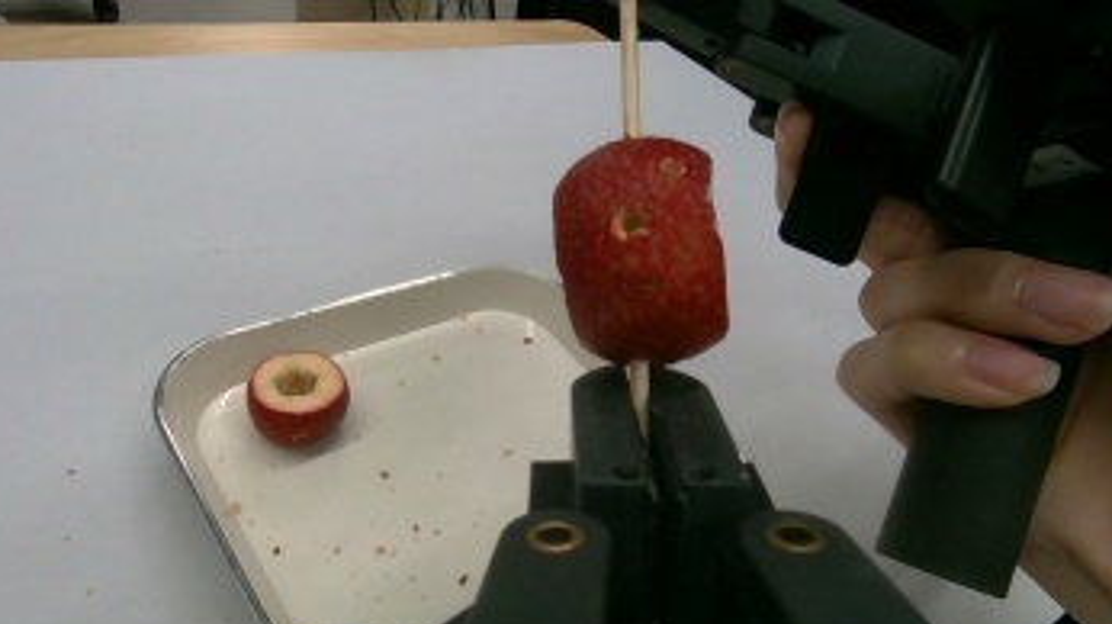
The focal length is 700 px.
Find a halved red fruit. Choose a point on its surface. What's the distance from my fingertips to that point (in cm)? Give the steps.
Where the fingertips would meet: pixel (626, 426), depth: about 11.2 cm
Halved red fruit: pixel (300, 397), depth: about 20.5 cm
Ahead = object depth - fingertip depth = 20.5 - 11.2 = 9.3 cm
Right of the fingertips: about -8.7 cm
Down from the fingertips: about -0.3 cm
Straight-line distance = sqrt(ahead^2 + right^2 + down^2) = sqrt(9.3^2 + (-8.7)^2 + (-0.3)^2) = 12.7 cm
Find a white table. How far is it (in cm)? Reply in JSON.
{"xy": [123, 194], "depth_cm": 28.4}
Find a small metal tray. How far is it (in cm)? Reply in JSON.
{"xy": [210, 377], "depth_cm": 21.6}
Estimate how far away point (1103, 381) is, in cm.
14.7
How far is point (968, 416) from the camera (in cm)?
13.2
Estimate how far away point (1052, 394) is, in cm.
13.1
